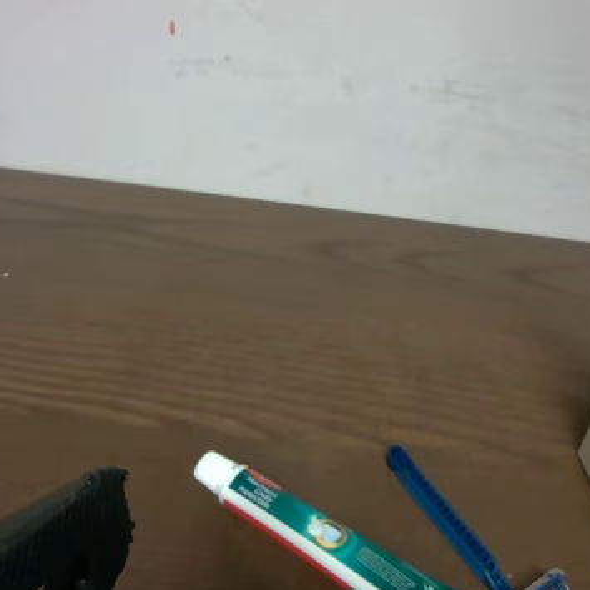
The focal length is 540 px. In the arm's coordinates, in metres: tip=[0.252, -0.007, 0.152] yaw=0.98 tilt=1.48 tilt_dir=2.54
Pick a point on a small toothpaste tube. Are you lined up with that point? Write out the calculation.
Small toothpaste tube: pixel (359, 565)
Spot straight below the gripper: below the picture
Gap right in the picture ≈ 0.016 m
Gap up in the picture ≈ 0.083 m
Picture right, in the arm's axes = (cos(yaw), sin(yaw)) = (cos(0.98), sin(0.98)) = (0.557, 0.830)
Picture up, in the arm's axes = (-sin(yaw), cos(yaw)) = (-0.830, 0.557)
Move = gap right * picture right + gap up * picture up = 0.016 * (0.557, 0.830) + 0.083 * (-0.830, 0.557) = (-0.060, 0.060) m
New position = tip + move = (0.252, -0.007) + (-0.060, 0.060) = (0.192, 0.053) m
Distance to move = sqrt((-0.060)^2 + 0.060^2) = 0.085 m
Lined up (within 0.02 m)? 0.085 >= 0.02, so no
